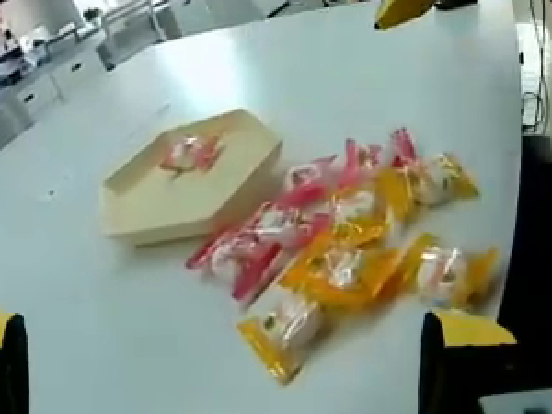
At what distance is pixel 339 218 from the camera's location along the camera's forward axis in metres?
0.287

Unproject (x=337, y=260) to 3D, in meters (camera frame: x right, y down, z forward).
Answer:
(0.040, 0.035, 0.251)

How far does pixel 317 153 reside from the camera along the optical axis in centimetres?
39.0

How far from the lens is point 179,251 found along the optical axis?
0.344 m

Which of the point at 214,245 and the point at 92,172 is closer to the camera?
the point at 214,245

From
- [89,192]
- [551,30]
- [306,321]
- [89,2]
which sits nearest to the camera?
[306,321]

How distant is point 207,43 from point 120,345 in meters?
0.892

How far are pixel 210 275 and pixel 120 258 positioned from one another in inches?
4.46

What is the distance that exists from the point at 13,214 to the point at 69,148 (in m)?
0.206

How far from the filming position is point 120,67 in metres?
1.165

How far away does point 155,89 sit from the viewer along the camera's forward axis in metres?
0.791

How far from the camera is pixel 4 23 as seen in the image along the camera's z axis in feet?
15.712

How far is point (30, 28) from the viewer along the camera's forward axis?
4.877 meters

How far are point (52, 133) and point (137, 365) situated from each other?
31.11 inches

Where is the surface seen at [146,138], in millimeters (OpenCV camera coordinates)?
(-203, -104, 579)

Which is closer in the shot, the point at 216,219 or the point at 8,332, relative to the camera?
the point at 8,332

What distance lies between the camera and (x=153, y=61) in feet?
3.382
